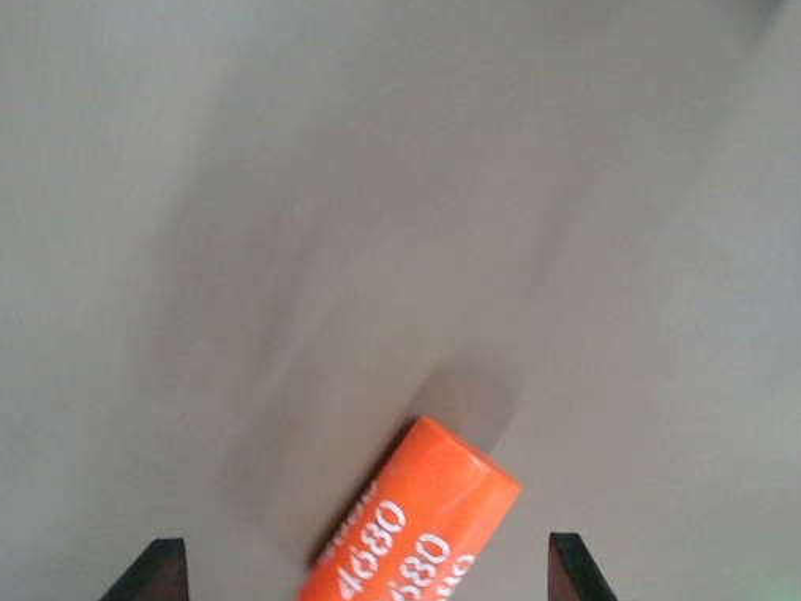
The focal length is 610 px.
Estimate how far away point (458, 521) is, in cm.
20.9
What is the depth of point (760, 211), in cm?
29.3
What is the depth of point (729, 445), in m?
0.320
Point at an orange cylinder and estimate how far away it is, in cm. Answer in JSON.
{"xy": [395, 560], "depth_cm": 20.8}
